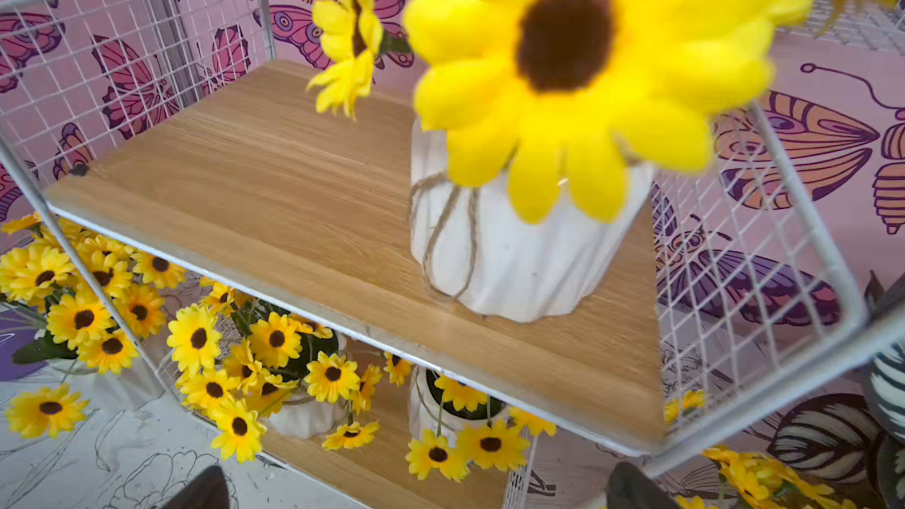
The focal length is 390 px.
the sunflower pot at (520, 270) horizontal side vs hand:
right
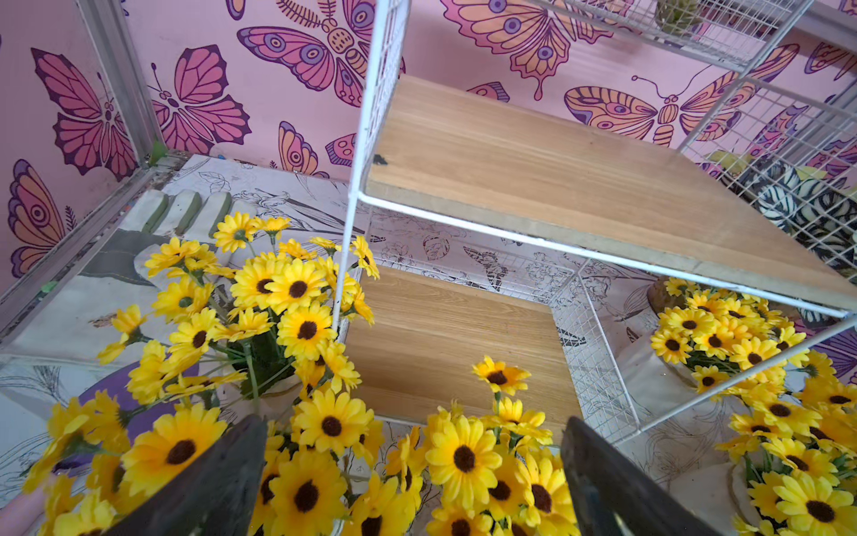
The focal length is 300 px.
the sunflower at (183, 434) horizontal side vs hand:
left
